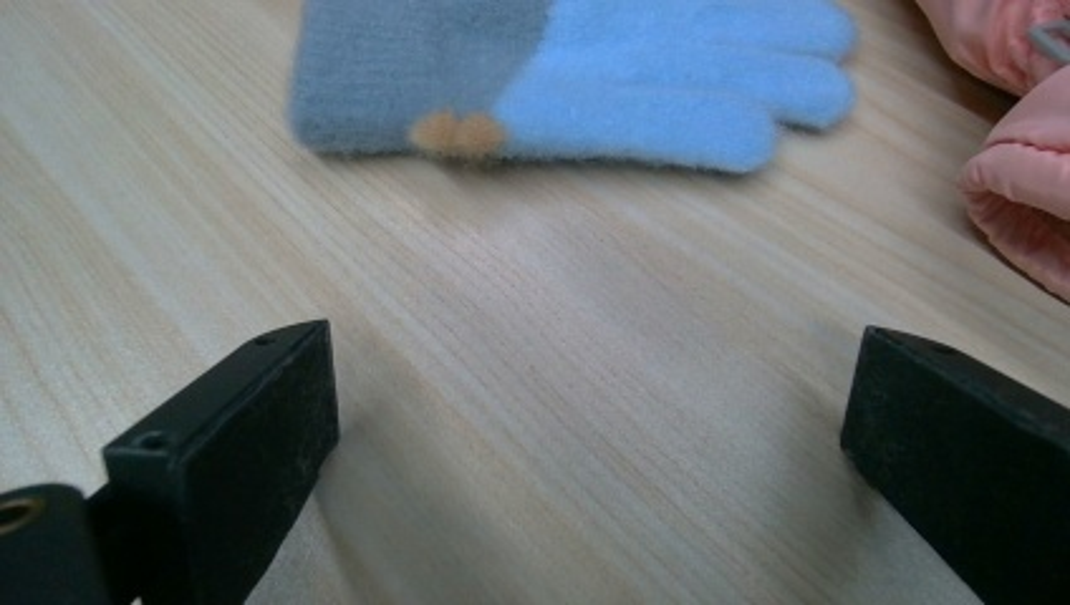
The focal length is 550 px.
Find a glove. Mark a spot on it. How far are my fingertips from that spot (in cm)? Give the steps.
Where the fingertips would meet: pixel (577, 334), depth ≈ 11.2 cm
Glove: pixel (659, 81), depth ≈ 12.8 cm
Ahead = object depth − fingertip depth = 12.8 − 11.2 = 1.6 cm
Right of the fingertips ≈ 2.1 cm
Down from the fingertips ≈ -5.8 cm
Distance = √(ahead² + right² + down²) = √(1.6² + 2.1² + (-5.8)²) = 6.4 cm
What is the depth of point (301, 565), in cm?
8.8
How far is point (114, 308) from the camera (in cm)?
11.0
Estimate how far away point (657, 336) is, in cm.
10.7
